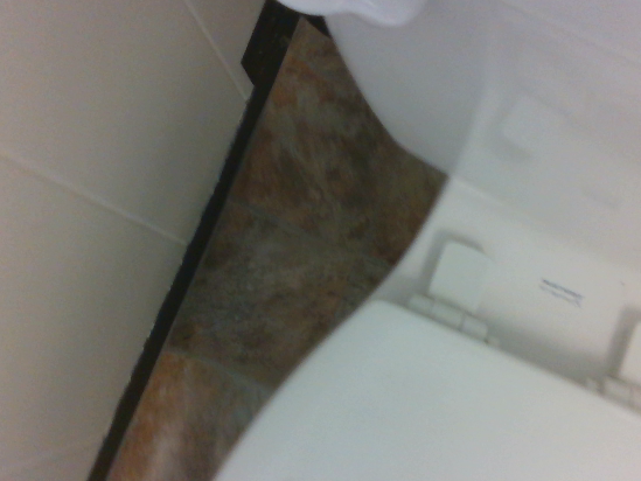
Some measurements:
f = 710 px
At what distance from the camera does pixel 374,146 appear in m? -> 0.947 m
Give me the direct distance from the lid located at 488,437 to pixel 320,96. (Unit: m) -> 0.629 m
Which one is closer to the lens, the lid located at 488,437 or pixel 320,96, in this image? -> The lid located at 488,437
